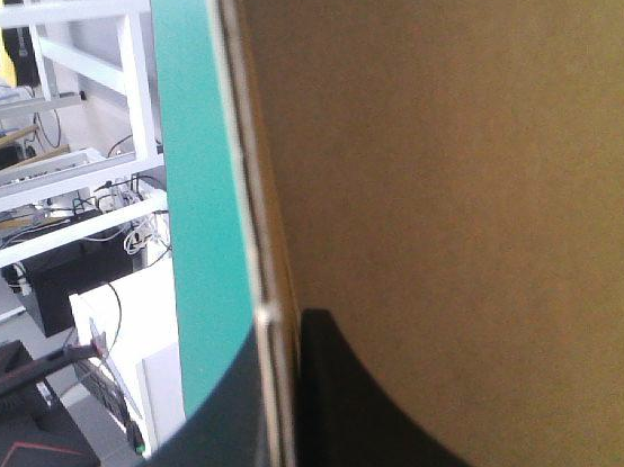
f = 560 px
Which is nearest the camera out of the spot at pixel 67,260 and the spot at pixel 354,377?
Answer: spot at pixel 354,377
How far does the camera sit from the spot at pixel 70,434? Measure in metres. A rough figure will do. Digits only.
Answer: 1.7
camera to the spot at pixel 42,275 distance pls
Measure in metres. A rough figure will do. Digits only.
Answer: 2.5
